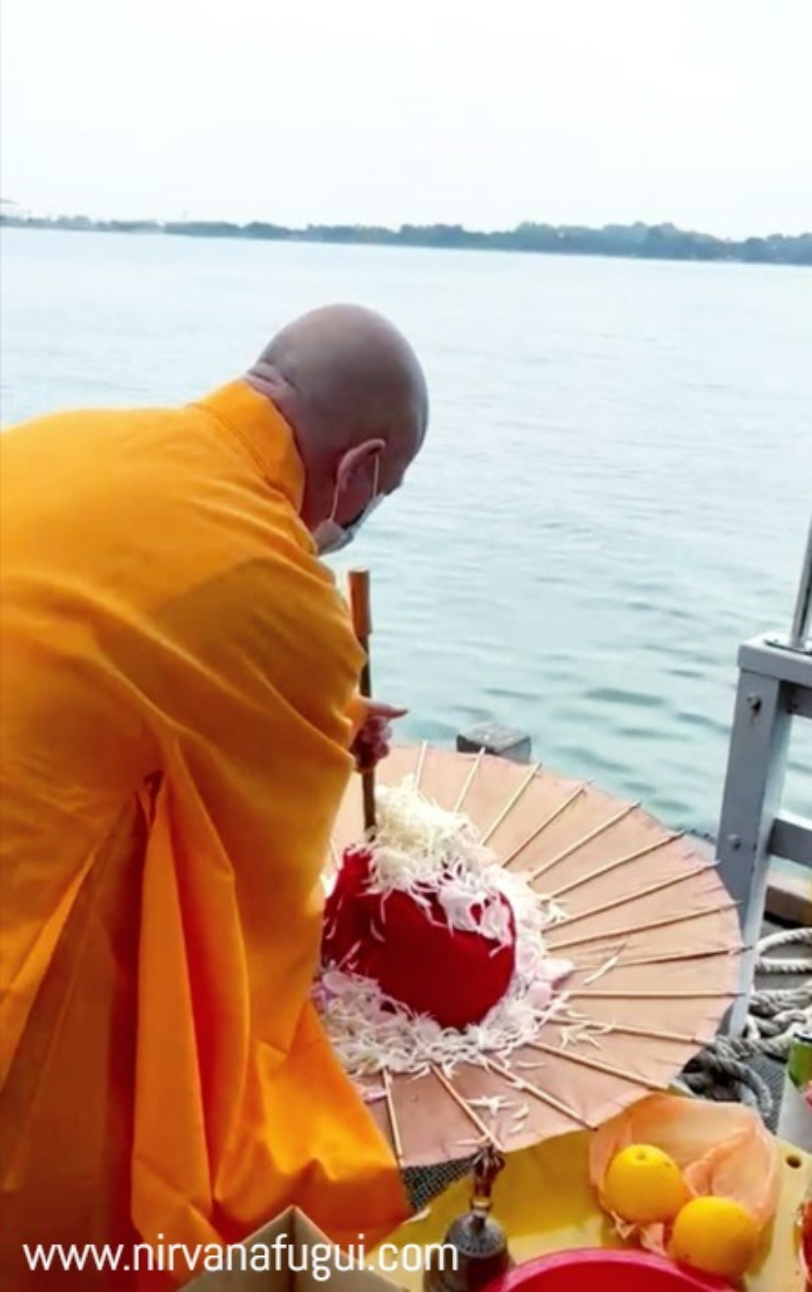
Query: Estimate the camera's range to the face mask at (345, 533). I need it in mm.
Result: 2180 mm, roughly.
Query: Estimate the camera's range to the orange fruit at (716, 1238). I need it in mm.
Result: 1908 mm, roughly.
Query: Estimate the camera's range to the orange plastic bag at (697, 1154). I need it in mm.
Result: 2094 mm, roughly.
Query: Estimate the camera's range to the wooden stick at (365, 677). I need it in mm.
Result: 2329 mm, roughly.
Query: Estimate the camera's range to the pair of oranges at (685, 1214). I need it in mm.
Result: 1942 mm, roughly.
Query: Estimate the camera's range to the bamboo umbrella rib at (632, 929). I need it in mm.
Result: 2371 mm, roughly.
